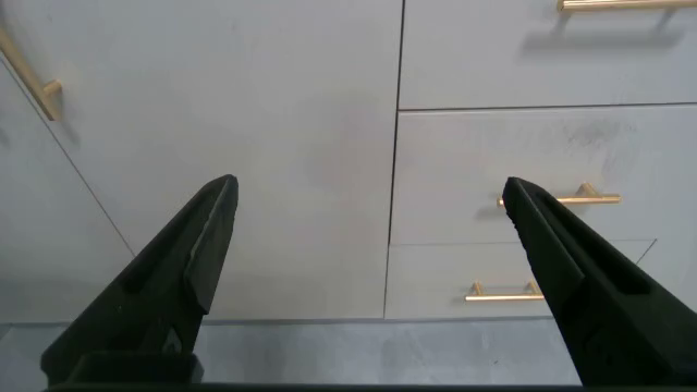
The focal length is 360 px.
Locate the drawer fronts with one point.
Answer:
(524, 163)

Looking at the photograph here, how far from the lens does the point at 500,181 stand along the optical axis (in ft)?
1.675
